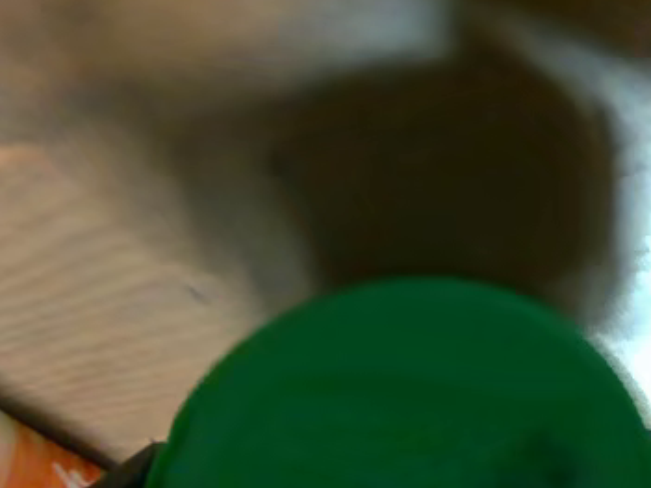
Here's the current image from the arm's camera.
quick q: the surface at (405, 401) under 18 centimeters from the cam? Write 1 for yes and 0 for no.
1

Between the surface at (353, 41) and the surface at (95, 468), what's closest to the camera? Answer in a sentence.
Of the surface at (353, 41) and the surface at (95, 468), the camera is closer to the surface at (353, 41).

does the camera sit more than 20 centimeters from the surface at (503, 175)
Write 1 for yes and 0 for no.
0

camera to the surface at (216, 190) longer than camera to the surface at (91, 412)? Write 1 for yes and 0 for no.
0

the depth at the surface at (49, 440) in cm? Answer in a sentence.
Seen from the camera, the surface at (49, 440) lies at a depth of 17.4 centimeters.

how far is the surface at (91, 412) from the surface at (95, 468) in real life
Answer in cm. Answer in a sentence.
The distance separating the surface at (95, 468) and the surface at (91, 412) is roughly 2.9 centimeters.

